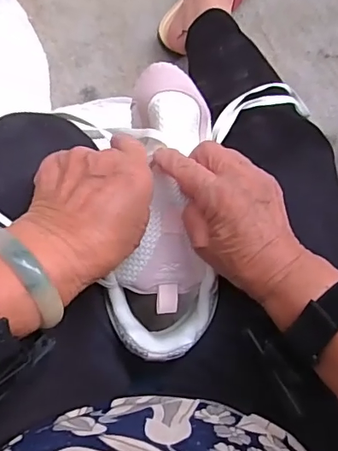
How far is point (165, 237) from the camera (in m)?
0.366
